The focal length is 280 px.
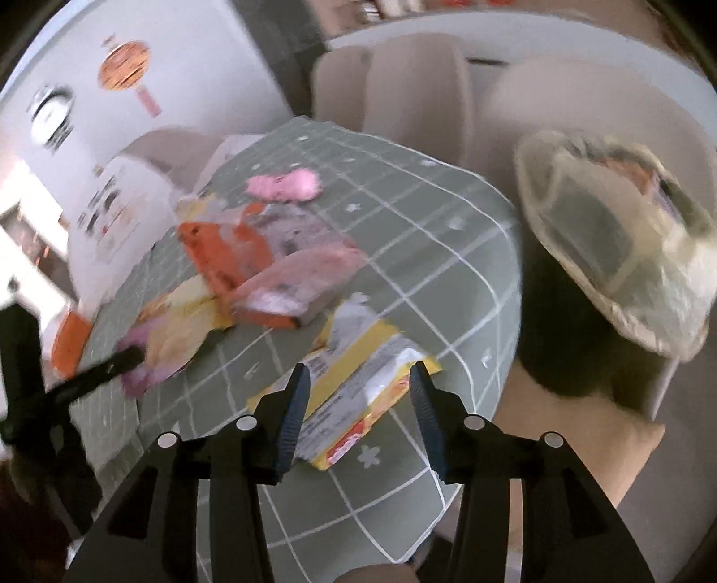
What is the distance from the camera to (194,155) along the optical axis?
22.99 inches

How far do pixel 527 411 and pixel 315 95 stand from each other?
147.6cm

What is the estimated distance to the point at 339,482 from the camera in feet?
0.44

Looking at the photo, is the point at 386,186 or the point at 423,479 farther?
the point at 386,186

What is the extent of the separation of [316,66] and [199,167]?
0.90 meters

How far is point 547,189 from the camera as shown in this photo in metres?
0.16

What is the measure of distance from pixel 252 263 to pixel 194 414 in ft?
0.46

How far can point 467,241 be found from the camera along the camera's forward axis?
0.19 metres

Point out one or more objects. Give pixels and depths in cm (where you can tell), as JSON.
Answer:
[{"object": "lined bin", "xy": [618, 242]}, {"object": "flat sachet", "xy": [353, 381], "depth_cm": 14.1}]

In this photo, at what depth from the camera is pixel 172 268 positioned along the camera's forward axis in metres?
0.35

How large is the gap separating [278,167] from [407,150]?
216 millimetres

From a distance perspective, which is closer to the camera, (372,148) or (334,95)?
(372,148)

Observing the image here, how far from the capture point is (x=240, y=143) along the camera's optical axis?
2.076ft

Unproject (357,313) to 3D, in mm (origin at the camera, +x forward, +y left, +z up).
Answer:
(168, 1, -7)

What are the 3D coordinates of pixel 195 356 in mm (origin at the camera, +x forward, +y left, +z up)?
(227, 155, -52)

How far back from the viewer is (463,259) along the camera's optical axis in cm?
18.6

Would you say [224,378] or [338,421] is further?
[224,378]

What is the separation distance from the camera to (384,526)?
114mm
